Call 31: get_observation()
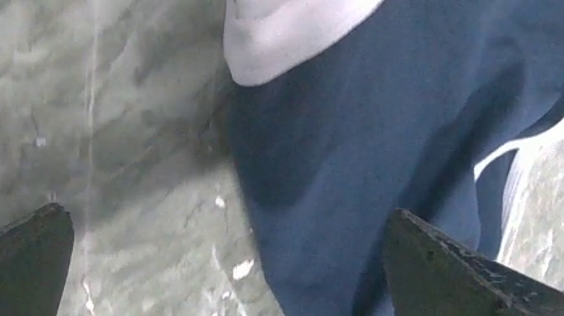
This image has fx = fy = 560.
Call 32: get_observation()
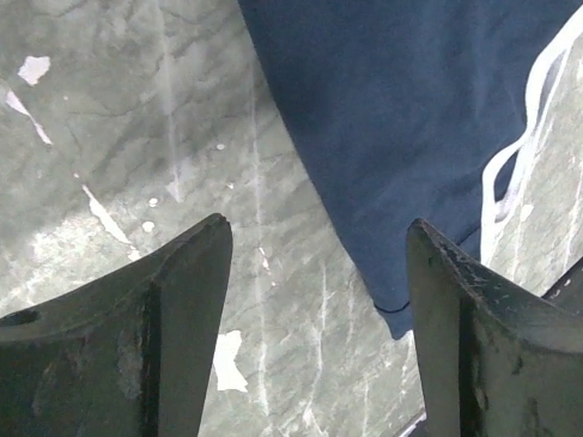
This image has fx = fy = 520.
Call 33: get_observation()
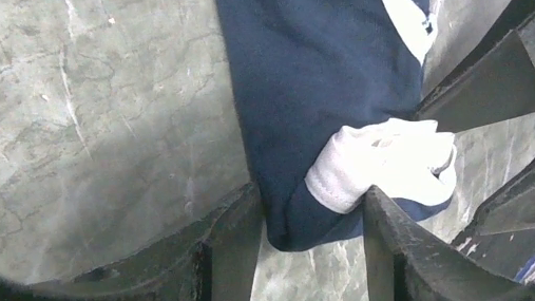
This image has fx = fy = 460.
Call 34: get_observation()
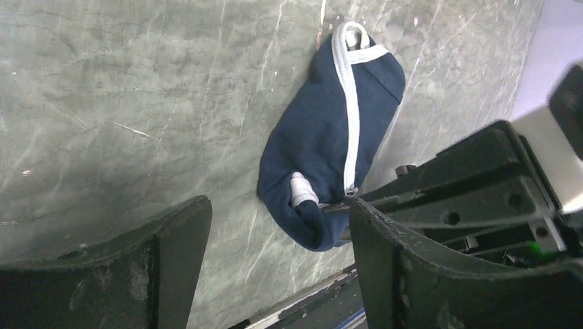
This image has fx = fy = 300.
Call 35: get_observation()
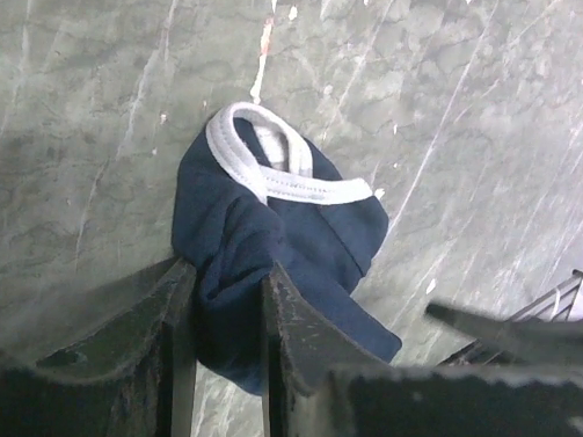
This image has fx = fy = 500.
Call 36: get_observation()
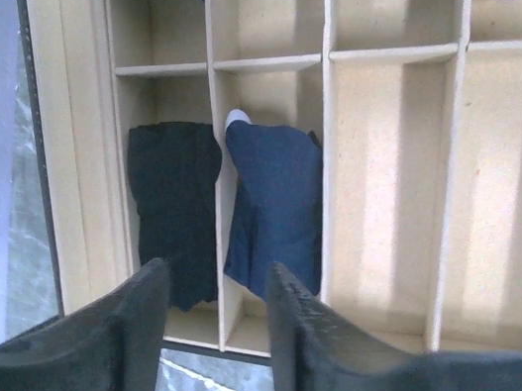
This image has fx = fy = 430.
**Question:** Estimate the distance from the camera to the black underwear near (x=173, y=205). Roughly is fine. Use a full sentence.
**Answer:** In this image, the depth of the black underwear near (x=173, y=205) is roughly 24 cm.

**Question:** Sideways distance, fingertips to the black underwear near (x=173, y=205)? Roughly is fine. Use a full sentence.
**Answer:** Centering the tool tip on the black underwear near (x=173, y=205) calls for a sideways translation of 3 cm left.

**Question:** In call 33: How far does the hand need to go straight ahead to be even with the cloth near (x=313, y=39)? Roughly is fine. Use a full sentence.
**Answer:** The cloth near (x=313, y=39) lies ahead of the gripper tips, along the gripper axis, by 3 cm.

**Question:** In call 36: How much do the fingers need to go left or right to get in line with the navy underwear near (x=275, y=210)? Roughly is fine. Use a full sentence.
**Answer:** To be in line with the navy underwear near (x=275, y=210), the fingertips should slide 3 cm right.

